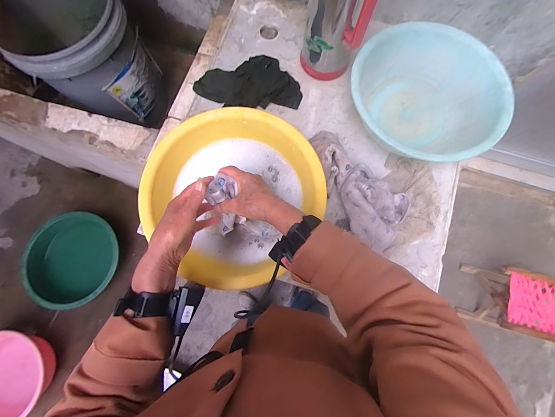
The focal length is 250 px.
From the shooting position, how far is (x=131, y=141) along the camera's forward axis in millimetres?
661

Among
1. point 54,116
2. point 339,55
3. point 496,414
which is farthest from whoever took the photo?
point 54,116

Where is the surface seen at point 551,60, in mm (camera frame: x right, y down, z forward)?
(716, -388, 663)

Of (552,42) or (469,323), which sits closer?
(552,42)

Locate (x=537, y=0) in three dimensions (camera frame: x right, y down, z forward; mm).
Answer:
(570, -454, 554)

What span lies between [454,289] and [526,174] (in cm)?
68.8

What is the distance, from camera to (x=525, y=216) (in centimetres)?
121.5

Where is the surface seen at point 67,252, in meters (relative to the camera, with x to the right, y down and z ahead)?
(-0.978, 0.204, 1.181)

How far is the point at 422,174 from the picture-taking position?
59.5cm

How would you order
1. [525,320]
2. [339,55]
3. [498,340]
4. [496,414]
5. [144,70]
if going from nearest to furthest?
[496,414]
[339,55]
[144,70]
[525,320]
[498,340]

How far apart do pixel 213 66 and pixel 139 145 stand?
283 mm

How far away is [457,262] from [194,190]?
1.394m

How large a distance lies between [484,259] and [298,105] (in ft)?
3.988

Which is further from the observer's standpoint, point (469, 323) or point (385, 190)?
point (469, 323)

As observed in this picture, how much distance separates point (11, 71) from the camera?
2.770 ft

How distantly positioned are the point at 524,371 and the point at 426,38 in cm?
149.5

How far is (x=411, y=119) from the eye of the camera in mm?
641

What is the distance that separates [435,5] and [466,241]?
1.080 meters

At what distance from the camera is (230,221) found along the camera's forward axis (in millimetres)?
456

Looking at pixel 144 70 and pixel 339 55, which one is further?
pixel 144 70

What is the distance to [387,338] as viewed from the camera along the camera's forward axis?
236 mm

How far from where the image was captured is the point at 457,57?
0.601 m

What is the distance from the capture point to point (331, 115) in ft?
2.135
